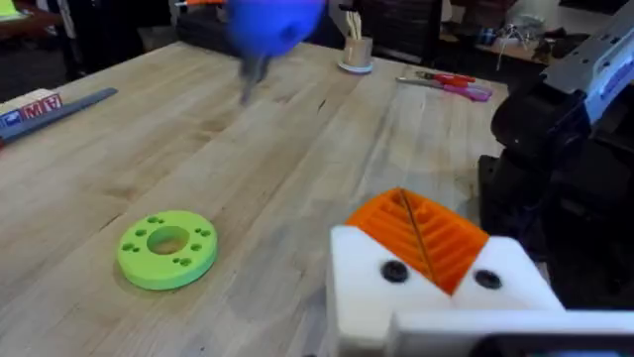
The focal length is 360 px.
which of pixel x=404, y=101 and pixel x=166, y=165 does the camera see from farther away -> pixel x=404, y=101
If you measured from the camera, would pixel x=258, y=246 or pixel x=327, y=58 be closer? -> pixel x=258, y=246
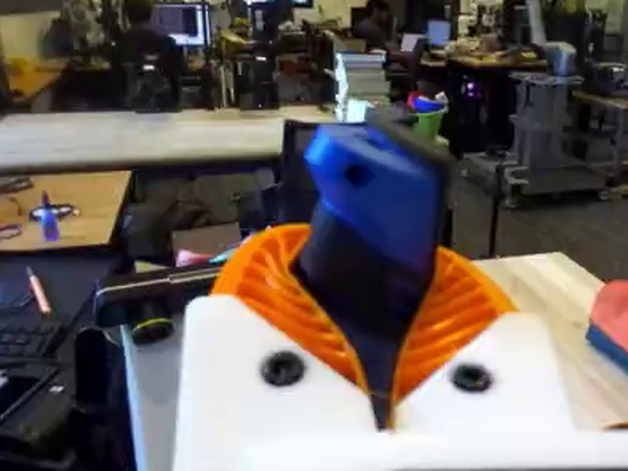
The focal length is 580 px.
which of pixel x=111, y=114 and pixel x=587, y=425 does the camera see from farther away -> pixel x=111, y=114
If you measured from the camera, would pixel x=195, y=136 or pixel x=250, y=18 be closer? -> pixel x=195, y=136
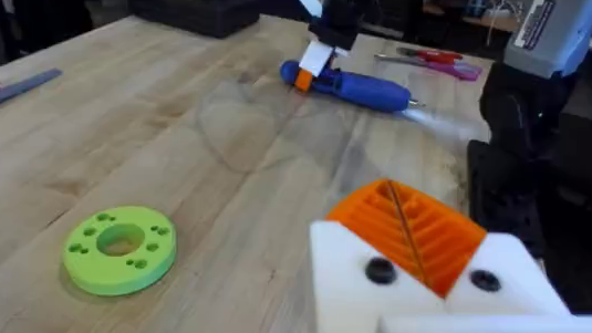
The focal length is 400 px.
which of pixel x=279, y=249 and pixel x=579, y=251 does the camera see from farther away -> pixel x=579, y=251
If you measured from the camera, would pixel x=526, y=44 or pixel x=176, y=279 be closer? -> pixel x=176, y=279
